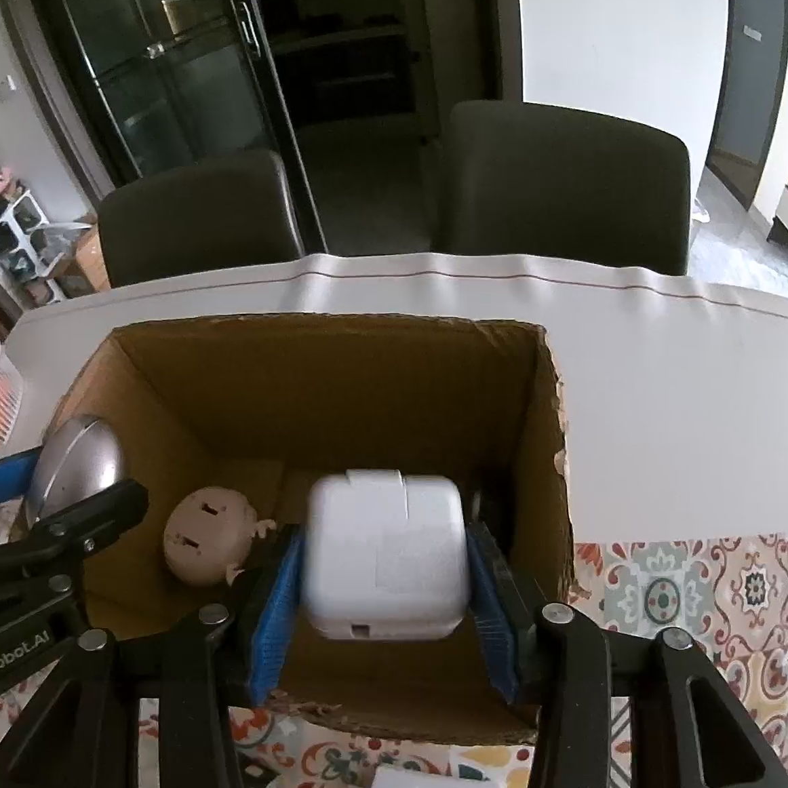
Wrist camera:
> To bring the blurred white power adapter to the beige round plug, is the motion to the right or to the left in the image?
Left
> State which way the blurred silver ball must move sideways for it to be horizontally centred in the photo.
Right
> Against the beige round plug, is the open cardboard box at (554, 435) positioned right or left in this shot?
Right
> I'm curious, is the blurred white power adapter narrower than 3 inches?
Yep
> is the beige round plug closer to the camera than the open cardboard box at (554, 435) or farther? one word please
Farther
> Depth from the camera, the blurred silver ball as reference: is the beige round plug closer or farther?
Farther
